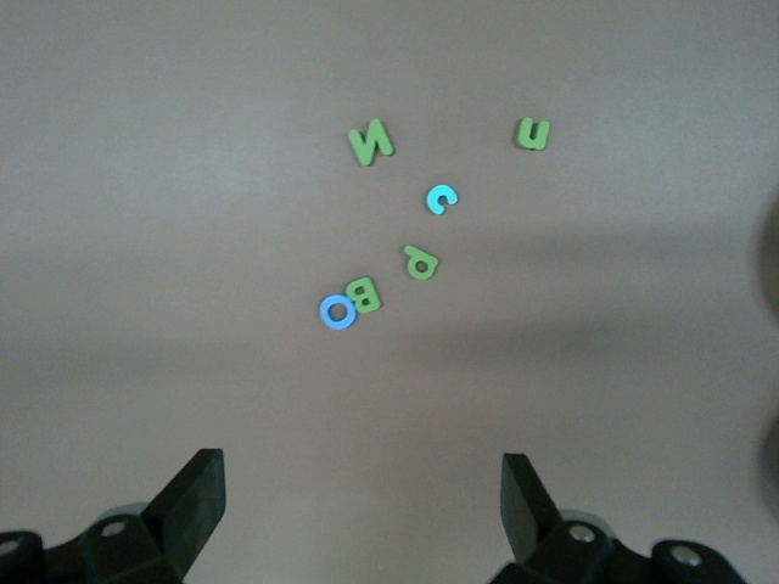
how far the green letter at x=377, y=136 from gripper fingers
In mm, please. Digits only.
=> 310
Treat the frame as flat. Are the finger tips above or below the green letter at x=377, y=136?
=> below
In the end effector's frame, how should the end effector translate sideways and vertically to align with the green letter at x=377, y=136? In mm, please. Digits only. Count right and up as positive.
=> [-3, 177]
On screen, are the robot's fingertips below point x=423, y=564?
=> no
